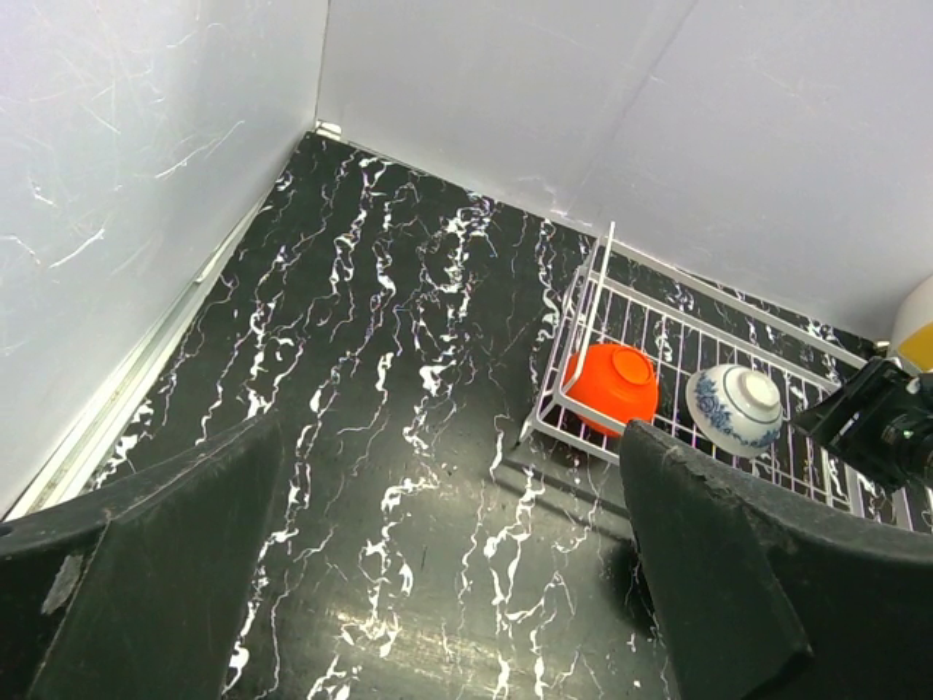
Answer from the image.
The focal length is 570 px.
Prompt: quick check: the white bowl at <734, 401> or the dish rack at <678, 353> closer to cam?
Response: white bowl

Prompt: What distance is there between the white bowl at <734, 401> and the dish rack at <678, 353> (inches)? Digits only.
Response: 6.7

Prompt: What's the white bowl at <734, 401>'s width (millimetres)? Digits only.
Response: 98

